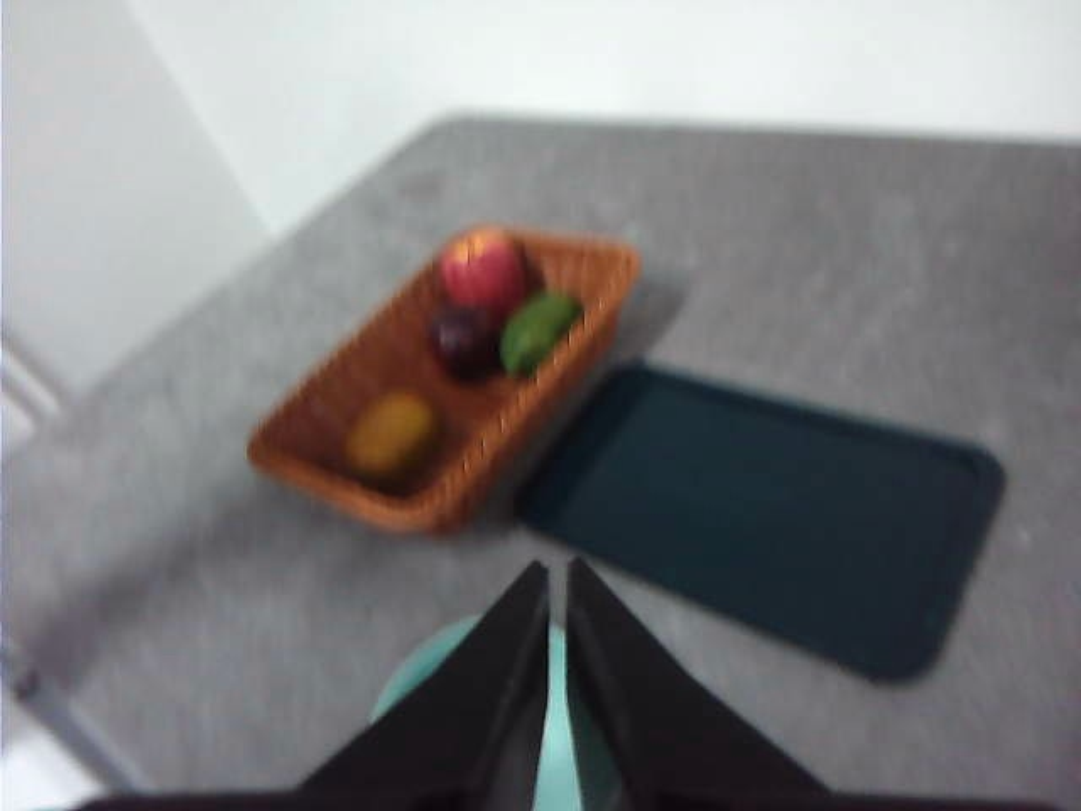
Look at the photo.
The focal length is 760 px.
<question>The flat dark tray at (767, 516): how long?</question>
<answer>26.4 centimeters.</answer>
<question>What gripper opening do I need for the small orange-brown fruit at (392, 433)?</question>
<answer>7.0 centimeters.</answer>
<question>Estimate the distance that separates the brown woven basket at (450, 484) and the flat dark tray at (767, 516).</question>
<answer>19.4 centimeters.</answer>
